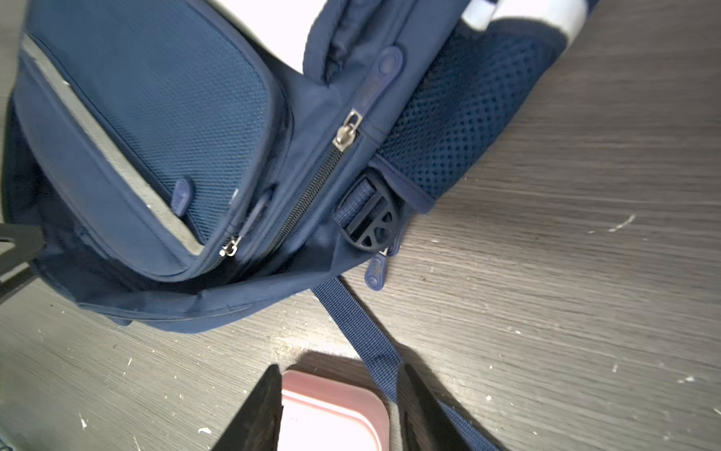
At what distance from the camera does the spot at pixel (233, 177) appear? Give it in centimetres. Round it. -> 14 cm
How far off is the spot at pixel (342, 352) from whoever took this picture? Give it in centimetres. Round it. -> 19 cm
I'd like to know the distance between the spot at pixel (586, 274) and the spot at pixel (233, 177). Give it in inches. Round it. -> 7 in
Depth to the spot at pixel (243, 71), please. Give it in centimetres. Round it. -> 13 cm
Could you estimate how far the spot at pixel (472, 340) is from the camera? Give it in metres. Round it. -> 0.16 m
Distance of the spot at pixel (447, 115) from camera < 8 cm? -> no
